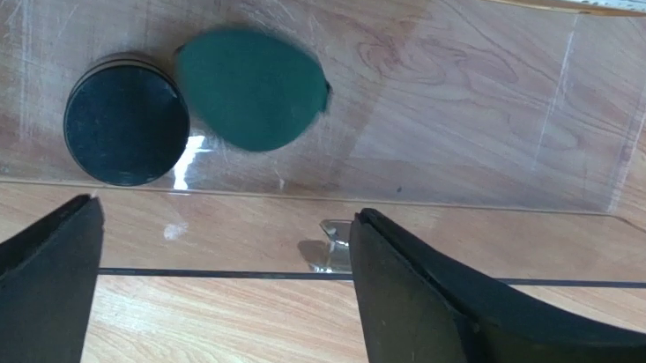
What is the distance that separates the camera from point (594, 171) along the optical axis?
0.319 metres

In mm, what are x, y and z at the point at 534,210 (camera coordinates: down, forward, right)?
(14, 314, 106)

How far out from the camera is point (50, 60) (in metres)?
0.211

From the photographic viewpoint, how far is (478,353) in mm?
78

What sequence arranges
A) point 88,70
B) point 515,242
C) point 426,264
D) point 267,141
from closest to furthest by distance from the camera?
1. point 426,264
2. point 88,70
3. point 267,141
4. point 515,242

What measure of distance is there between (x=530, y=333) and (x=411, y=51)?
0.676 feet

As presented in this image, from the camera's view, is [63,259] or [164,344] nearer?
[63,259]

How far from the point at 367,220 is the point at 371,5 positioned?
0.471 feet

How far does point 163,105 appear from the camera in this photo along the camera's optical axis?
0.634 ft

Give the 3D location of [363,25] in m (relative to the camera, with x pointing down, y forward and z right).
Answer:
(-0.068, 0.251, 0.017)

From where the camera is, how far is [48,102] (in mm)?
216

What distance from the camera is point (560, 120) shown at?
0.989 ft

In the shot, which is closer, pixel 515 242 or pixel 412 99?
pixel 412 99

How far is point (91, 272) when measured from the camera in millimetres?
137

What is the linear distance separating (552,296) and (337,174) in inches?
5.89

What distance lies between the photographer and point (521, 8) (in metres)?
0.275

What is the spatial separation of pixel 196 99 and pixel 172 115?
4.1 cm

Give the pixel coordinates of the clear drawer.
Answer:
(464,134)
